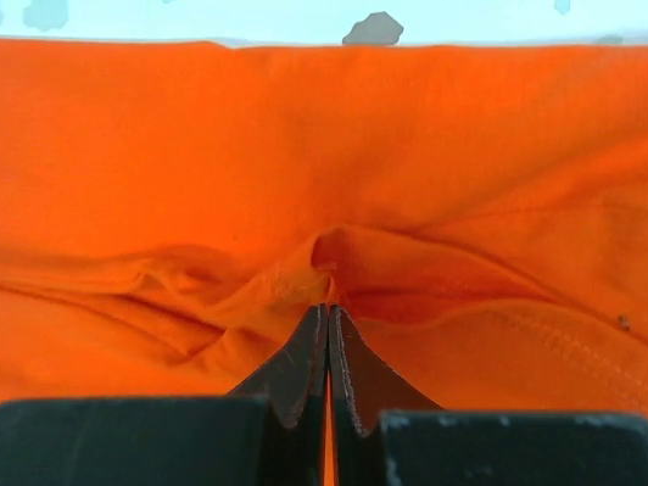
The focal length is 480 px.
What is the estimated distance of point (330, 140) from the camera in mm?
169

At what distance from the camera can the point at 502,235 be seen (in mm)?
163

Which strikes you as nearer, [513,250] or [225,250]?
[513,250]

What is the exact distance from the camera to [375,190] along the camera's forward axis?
0.17 meters

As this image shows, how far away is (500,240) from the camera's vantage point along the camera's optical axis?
16.3 centimetres

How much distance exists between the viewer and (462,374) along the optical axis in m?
0.17

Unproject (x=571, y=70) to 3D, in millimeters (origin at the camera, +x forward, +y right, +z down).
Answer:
(145, 75, -53)

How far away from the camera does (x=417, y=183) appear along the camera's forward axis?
165 mm

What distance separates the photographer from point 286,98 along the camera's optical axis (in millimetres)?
171

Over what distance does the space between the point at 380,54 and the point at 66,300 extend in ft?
0.54

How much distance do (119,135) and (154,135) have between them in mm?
16

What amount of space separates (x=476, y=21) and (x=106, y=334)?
189mm

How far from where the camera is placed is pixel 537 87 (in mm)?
149

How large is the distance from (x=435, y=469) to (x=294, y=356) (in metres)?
0.07

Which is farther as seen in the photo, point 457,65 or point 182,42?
point 182,42

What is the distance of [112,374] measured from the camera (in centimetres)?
21.0

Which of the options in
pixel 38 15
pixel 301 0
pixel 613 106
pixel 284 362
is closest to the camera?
pixel 284 362

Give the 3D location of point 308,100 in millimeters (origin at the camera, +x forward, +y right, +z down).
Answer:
(170, -5, -50)

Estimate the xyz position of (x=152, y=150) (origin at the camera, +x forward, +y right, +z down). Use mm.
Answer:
(187, -66, -36)

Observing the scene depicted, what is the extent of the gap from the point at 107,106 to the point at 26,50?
44mm

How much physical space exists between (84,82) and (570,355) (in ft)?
0.69

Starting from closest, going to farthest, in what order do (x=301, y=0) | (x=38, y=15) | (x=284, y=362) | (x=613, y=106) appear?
(x=284, y=362) < (x=613, y=106) < (x=301, y=0) < (x=38, y=15)

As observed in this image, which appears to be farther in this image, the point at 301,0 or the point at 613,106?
the point at 301,0
